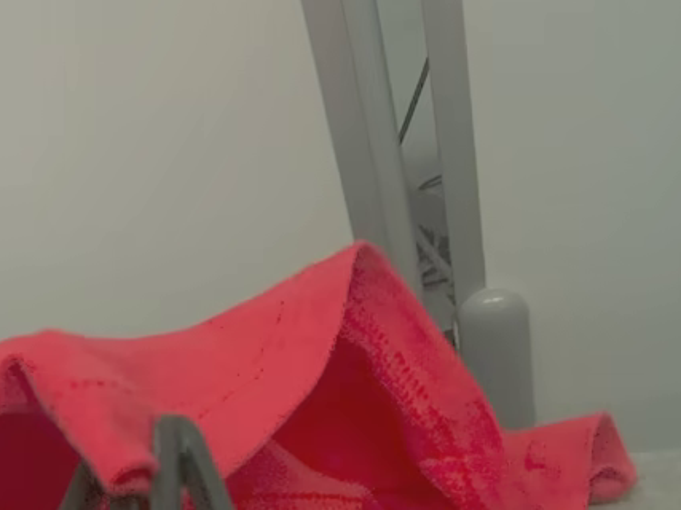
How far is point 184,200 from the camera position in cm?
41.9

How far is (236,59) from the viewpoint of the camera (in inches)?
15.33

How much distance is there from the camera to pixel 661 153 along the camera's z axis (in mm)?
420

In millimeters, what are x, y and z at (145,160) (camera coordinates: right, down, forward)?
(-100, -50, 409)

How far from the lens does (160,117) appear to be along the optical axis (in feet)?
1.31

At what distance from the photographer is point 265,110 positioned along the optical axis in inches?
15.83

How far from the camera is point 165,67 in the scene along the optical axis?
388mm

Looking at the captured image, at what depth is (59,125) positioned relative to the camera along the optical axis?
39.7 centimetres

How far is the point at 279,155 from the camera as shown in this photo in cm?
41.3

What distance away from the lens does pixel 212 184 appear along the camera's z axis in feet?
1.37
